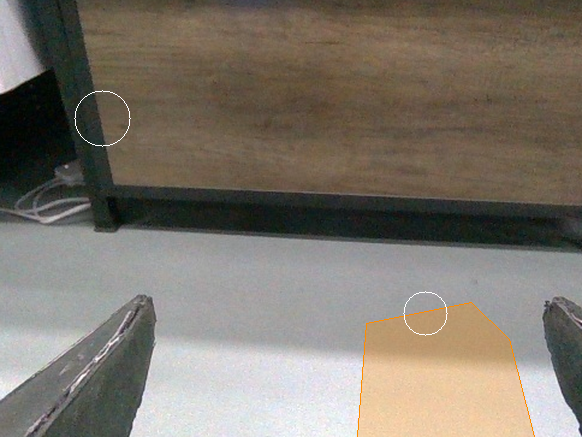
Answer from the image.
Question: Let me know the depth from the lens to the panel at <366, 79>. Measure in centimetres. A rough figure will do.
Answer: 80

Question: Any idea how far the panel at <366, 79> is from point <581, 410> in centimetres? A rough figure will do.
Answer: 77

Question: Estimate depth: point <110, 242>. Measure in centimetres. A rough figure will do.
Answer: 104

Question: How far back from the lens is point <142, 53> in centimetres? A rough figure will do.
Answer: 83

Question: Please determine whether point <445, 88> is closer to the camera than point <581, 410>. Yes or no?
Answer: no

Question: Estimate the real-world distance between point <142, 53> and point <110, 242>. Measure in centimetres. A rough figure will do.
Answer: 42

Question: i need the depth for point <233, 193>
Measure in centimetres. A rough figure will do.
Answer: 97

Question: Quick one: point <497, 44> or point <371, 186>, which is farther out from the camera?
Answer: point <371, 186>

